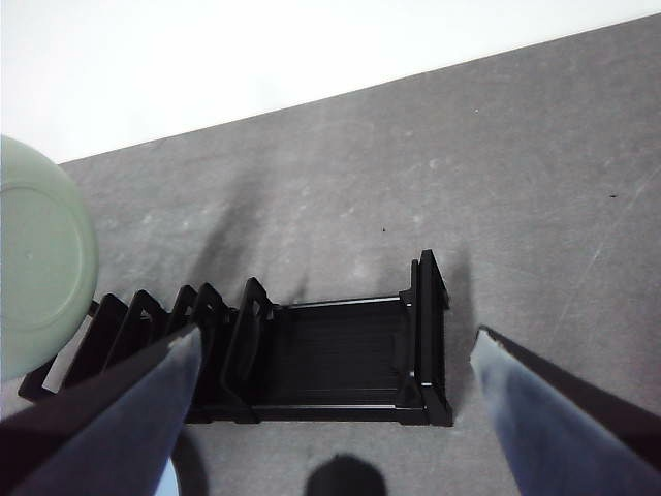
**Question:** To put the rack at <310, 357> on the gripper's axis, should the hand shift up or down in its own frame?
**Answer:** In gripper coordinates, pointing straight at the rack at <310, 357> requires the gripper to move down.

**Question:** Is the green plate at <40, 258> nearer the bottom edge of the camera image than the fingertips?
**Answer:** Nope.

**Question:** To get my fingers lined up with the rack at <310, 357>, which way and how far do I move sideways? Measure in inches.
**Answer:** That's 1.0 in to the left.

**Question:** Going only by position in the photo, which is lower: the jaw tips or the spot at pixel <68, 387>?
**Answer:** The spot at pixel <68, 387> is lower in the photo.

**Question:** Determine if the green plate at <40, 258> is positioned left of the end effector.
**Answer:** yep

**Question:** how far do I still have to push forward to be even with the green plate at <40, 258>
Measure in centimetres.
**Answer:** The green plate at <40, 258>: 21.3 cm.

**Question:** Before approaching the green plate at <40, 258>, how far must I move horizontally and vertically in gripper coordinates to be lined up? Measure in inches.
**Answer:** The gripper should go 8.9 in to the left and 2.5 in down.

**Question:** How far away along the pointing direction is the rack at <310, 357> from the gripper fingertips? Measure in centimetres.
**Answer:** About 26.3 cm.

